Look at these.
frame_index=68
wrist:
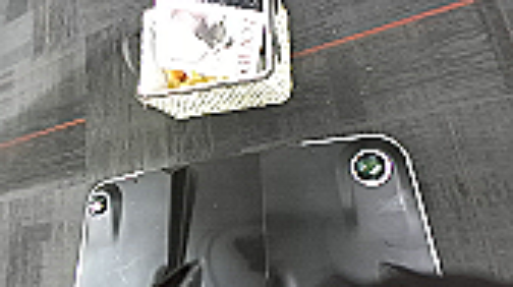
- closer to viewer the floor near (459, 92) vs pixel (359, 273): pixel (359, 273)
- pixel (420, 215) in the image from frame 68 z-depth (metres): 0.356
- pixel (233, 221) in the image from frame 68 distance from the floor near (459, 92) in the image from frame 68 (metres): 0.581
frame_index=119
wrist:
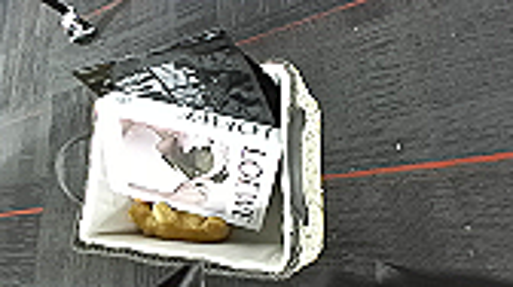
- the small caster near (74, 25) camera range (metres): 0.767
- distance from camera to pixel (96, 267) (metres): 0.645
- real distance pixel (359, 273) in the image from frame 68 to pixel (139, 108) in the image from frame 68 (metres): 0.840
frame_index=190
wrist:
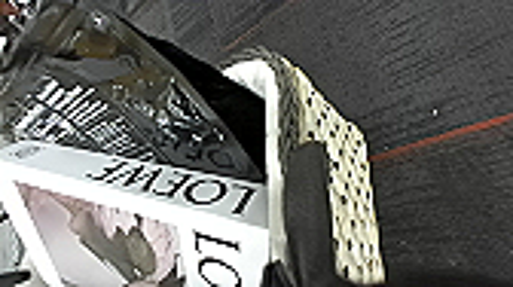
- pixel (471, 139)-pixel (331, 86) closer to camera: pixel (471, 139)
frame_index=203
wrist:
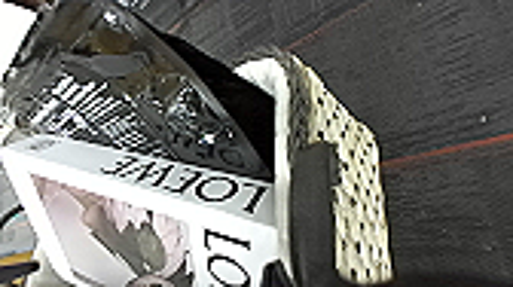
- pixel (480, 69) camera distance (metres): 0.428
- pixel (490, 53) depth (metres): 0.422
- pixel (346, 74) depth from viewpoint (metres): 0.563
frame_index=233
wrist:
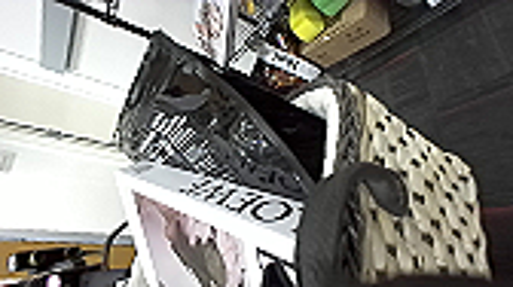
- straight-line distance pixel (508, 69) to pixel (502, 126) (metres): 0.212
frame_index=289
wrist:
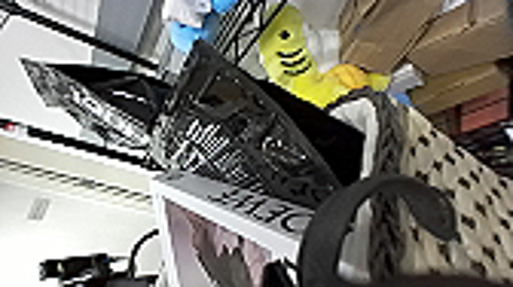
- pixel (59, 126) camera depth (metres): 1.236
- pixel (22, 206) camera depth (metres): 2.080
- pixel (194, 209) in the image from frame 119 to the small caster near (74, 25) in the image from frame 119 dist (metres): 0.696
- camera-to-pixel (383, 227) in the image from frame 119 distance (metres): 0.421
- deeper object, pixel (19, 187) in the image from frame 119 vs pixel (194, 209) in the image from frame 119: pixel (19, 187) in the image from frame 119
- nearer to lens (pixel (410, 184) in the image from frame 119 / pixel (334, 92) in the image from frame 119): pixel (410, 184) in the image from frame 119
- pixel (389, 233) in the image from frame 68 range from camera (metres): 0.362
